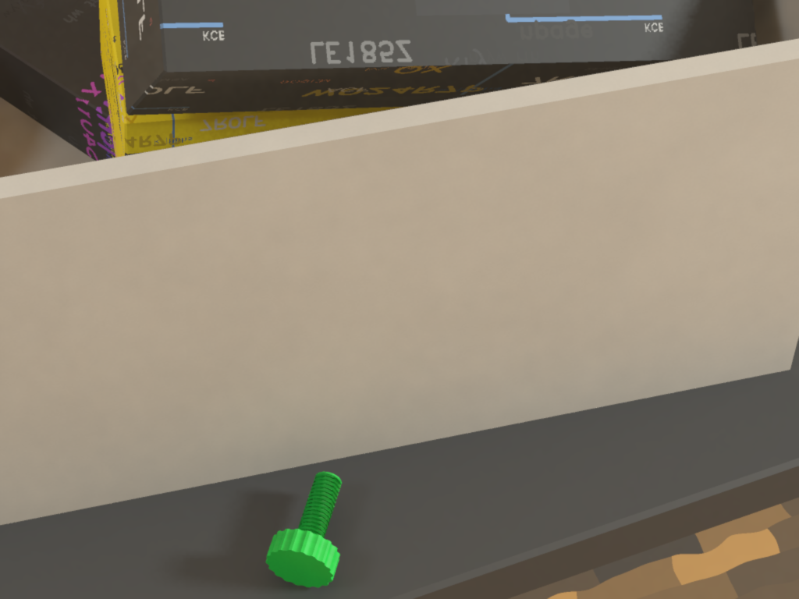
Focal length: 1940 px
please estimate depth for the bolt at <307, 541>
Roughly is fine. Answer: The depth is 26 inches.
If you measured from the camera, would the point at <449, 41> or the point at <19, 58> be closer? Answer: The point at <449, 41> is closer to the camera.
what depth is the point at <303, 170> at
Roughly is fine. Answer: I'd estimate 23 inches.
